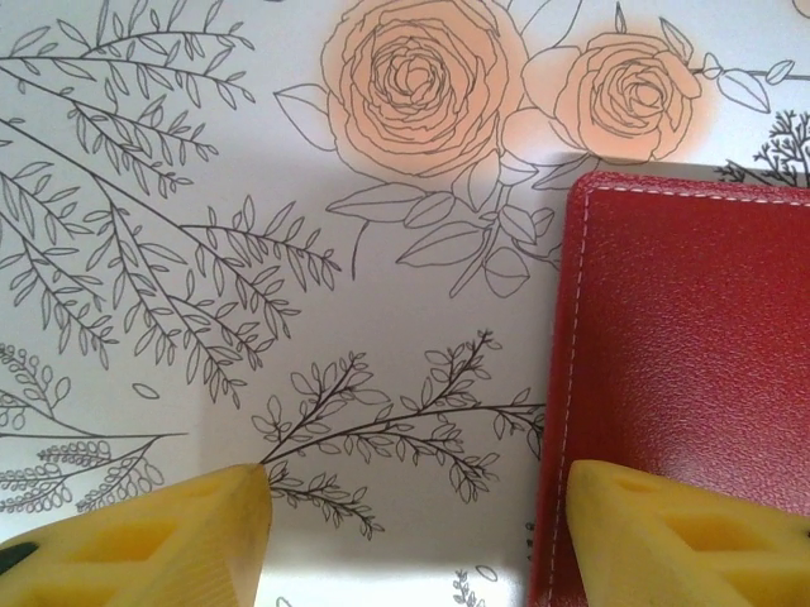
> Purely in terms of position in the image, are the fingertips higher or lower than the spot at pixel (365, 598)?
The fingertips are higher in the image.
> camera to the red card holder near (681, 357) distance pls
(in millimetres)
About 94 mm from the camera.
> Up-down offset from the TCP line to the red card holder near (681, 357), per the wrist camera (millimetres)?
Target offset 22 mm up.
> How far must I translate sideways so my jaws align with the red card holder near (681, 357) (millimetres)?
51 mm to the right, approximately.
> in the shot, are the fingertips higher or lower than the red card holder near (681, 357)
In the shot, the fingertips appear lower than the red card holder near (681, 357).
